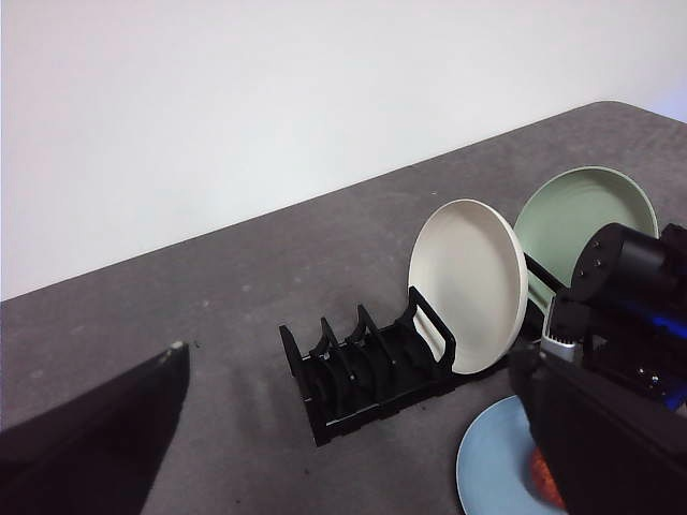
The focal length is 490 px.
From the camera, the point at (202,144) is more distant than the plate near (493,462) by 0.73 metres.
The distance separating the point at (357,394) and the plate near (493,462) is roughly 0.49 metres.
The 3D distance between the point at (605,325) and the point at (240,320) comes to 0.50 metres.
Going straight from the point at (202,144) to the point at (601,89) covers 0.89 metres.
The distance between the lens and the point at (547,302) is 0.63 metres.
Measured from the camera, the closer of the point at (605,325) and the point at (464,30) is the point at (605,325).
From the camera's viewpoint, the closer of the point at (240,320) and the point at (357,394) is the point at (357,394).
